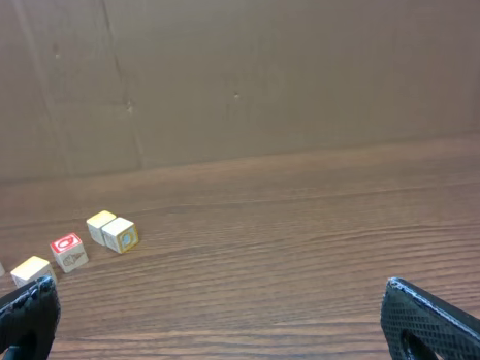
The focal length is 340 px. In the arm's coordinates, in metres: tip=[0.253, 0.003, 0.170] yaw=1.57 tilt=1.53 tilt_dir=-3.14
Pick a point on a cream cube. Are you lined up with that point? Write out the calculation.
Cream cube: at (121, 235)
Where the gripper would land if lowered vertically: below the image
Gap right in the image: about -0.142 m
Gap up in the image: about 0.263 m
Image right, in the arm's axes = (cos(yaw), sin(yaw)) = (cos(1.57), sin(1.57)) = (0.001, 1.000)
Image up, in the arm's axes = (-sin(yaw), cos(yaw)) = (-1.000, 0.001)
Move = gap right * image right + gap up * image up = -0.142 * (0.001, 1.000) + 0.263 * (-1.000, 0.001) = (-0.263, -0.142) m
Goal = tip + move = (0.253, 0.003) + (-0.263, -0.142) = (-0.010, -0.139) m
Distance to move = sqrt((-0.263)^2 + (-0.142)^2) = 0.299 m
Lined up (within 0.02 m)? 0.299 >= 0.02, so no
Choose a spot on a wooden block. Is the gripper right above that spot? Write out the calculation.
Wooden block: at (68, 250)
Where the gripper would land if lowered vertically: below the image
Gap right in the image: about -0.197 m
Gap up in the image: about 0.238 m
Image right, in the arm's axes = (cos(yaw), sin(yaw)) = (cos(1.57), sin(1.57)) = (0.001, 1.000)
Image up, in the arm's axes = (-sin(yaw), cos(yaw)) = (-1.000, 0.001)
Move = gap right * image right + gap up * image up = -0.197 * (0.001, 1.000) + 0.238 * (-1.000, 0.001) = (-0.238, -0.197) m
Goal = tip + move = (0.253, 0.003) + (-0.238, -0.197) = (0.015, -0.194) m
Distance to move = sqrt((-0.238)^2 + (-0.197)^2) = 0.309 m
Lined up (within 0.02 m)? 0.309 >= 0.02, so no
